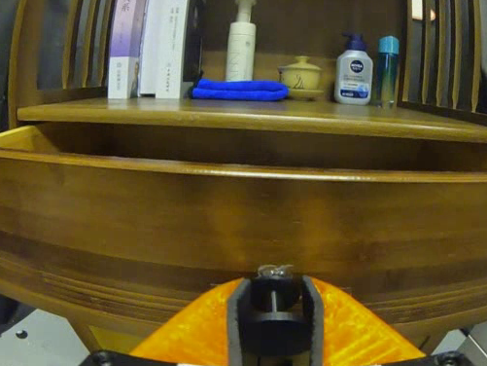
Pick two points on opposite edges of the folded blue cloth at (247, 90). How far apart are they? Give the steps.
Physical size ≈ 13.5 cm
Edge pixels: (193, 89), (289, 91)
Apparent size = √((289 − 193)² + (91 − 89)²) = 96 px
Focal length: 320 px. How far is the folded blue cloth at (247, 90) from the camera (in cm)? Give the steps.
Distance = focal length × physical size ÷ apparent size = 320 × 13.5 ÷ 96 = 45.0 cm
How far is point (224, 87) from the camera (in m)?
0.43
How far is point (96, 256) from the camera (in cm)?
14.7
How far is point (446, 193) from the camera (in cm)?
14.7
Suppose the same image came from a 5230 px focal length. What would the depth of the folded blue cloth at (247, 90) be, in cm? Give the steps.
Distance = focal length × physical size ÷ apparent size = 5230 × 13.5 ÷ 96 = 735.5 cm
